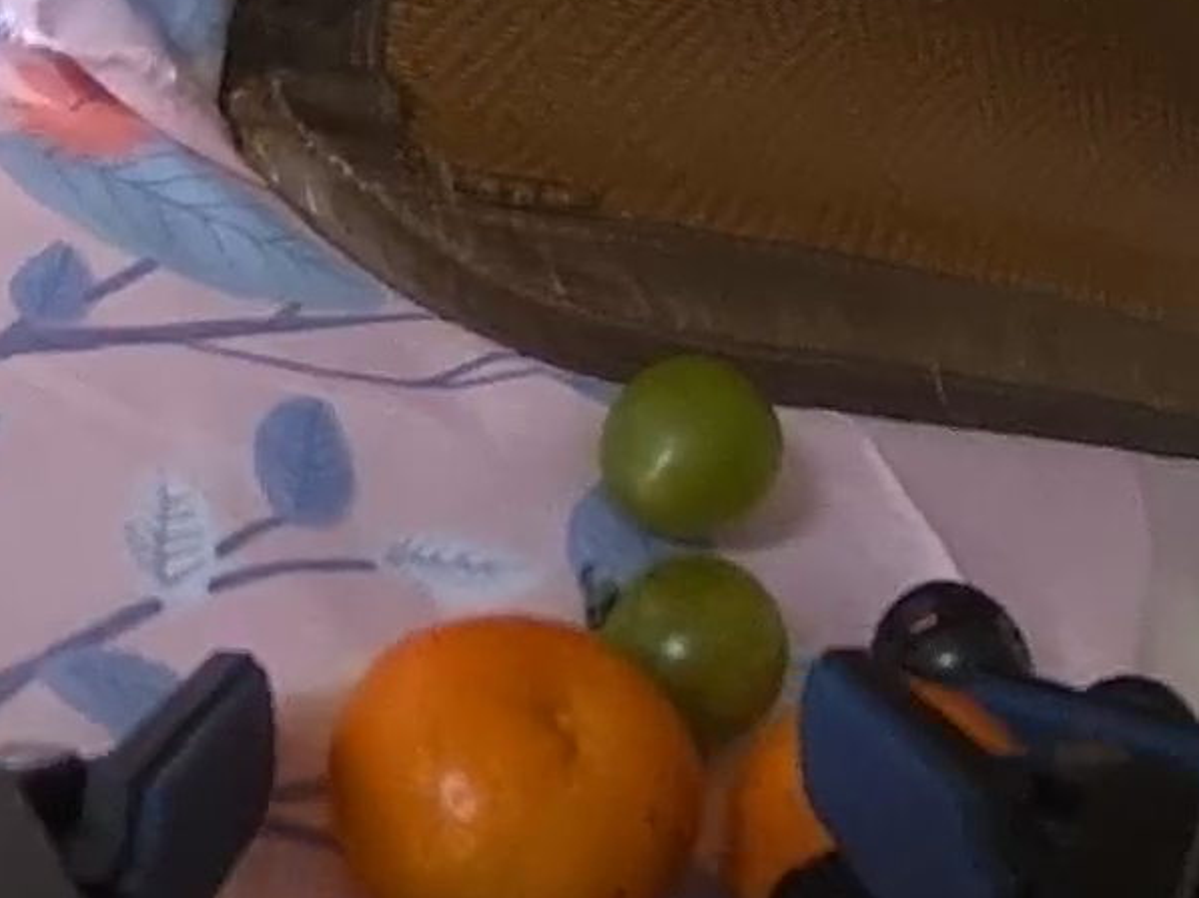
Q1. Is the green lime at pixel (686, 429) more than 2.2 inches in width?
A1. no

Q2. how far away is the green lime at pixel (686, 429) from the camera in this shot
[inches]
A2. 9.1

